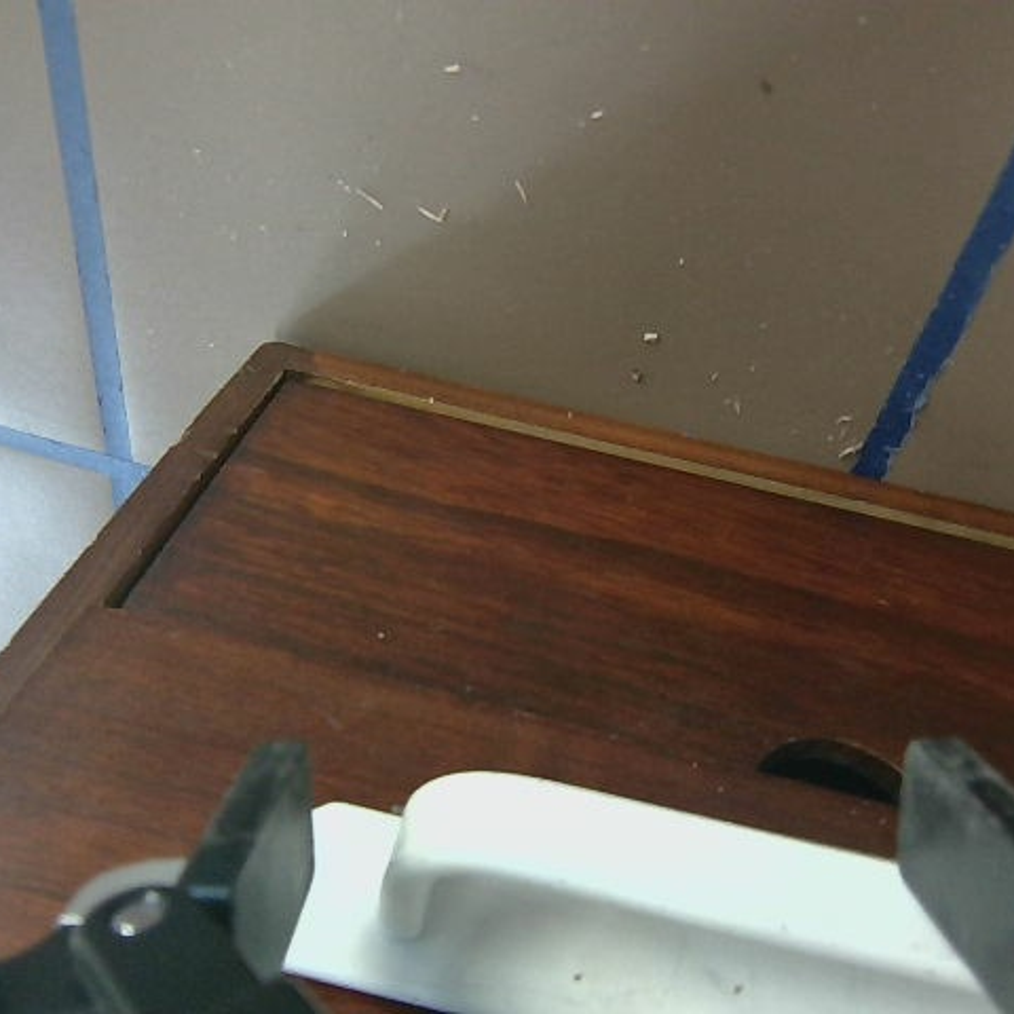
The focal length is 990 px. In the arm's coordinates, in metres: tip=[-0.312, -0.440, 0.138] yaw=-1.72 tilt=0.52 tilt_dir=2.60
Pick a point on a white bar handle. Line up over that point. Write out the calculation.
White bar handle: pixel (687, 896)
Where the gripper would land: (694, 321)
Offset right in the image ~ 0.016 m
Offset up in the image ~ -0.046 m
Image right, in the arm's axes = (cos(yaw), sin(yaw)) = (cos(-1.72), sin(-1.72)) = (-0.149, -0.989)
Image up, in the arm's axes = (-sin(yaw), cos(yaw)) = (0.989, -0.149)
Move = offset right * image right + offset up * image up = 0.016 * (-0.149, -0.989) + (-0.046) * (0.989, -0.149) = (-0.048, -0.009) m
Target = tip + move = (-0.312, -0.440) + (-0.048, -0.009) = (-0.360, -0.449) m
Length of the move = sqrt((-0.048)**2 + (-0.009)**2) = 0.049 m
Lined up to begin with (within 0.02 m)? 0.049 >= 0.02, so no
